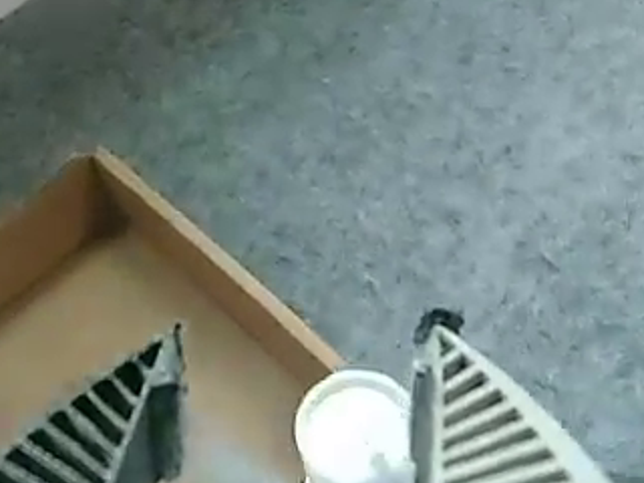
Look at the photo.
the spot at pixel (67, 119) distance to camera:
0.418 meters.
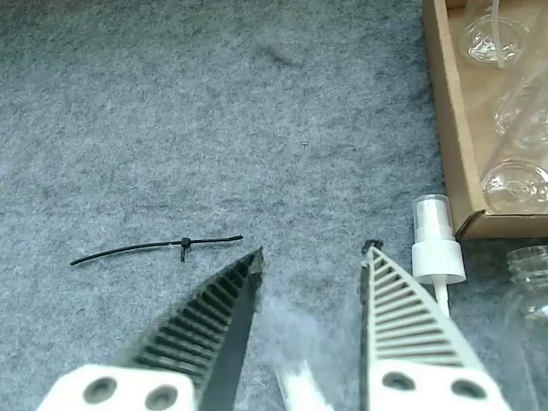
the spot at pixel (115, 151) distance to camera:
0.265 meters.
